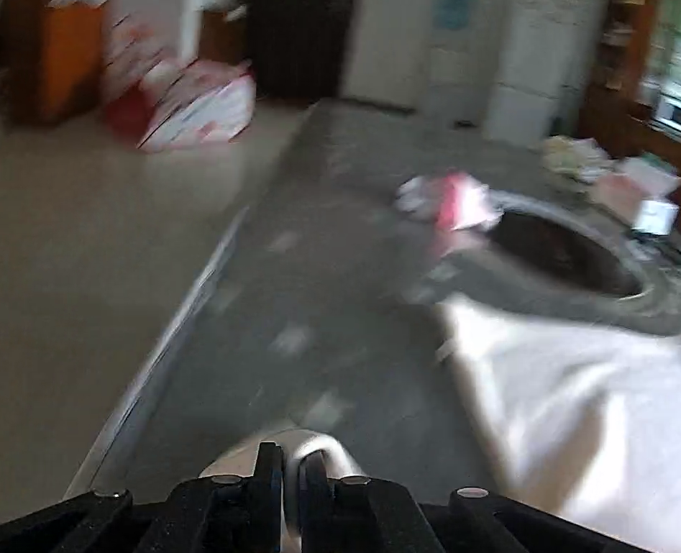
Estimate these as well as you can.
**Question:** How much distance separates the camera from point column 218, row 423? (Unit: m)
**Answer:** Roughly 0.253 metres.

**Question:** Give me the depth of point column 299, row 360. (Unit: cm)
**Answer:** Roughly 31.0 centimetres.

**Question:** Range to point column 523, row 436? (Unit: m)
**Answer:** Roughly 0.279 metres.

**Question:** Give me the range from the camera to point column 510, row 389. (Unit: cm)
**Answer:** Roughly 31.6 centimetres.

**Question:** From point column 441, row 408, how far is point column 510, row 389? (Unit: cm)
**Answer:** Roughly 5.2 centimetres.

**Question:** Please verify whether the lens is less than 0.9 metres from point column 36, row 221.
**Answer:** No.

